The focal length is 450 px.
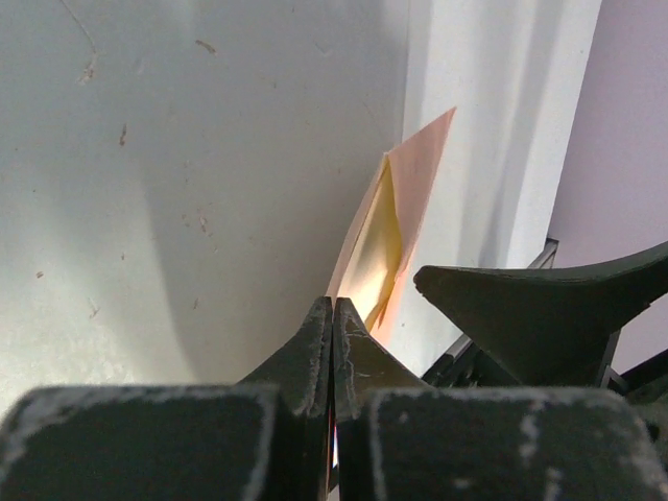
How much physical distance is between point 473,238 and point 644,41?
0.40 m

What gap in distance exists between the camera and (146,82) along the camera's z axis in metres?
0.12

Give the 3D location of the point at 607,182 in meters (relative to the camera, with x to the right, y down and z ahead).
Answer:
(0.384, -0.096, 0.620)

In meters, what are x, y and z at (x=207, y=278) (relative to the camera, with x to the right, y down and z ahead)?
(-0.045, 0.010, 0.160)

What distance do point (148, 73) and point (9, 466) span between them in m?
0.12

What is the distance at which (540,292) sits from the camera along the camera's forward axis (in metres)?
0.20

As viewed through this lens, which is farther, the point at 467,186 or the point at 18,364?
the point at 467,186

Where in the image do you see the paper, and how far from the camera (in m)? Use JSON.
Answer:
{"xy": [395, 219], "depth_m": 0.178}

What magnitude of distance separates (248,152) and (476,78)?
0.20 meters

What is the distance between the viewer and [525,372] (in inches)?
8.58

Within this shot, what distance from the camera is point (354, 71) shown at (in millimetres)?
193

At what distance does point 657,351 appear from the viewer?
0.65 metres

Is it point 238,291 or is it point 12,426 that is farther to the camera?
point 238,291

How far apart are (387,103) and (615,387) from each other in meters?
0.16

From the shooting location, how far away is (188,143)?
0.14m

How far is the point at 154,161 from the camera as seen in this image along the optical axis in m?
0.13

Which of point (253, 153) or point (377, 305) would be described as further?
point (377, 305)

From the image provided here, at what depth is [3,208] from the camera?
0.10 meters
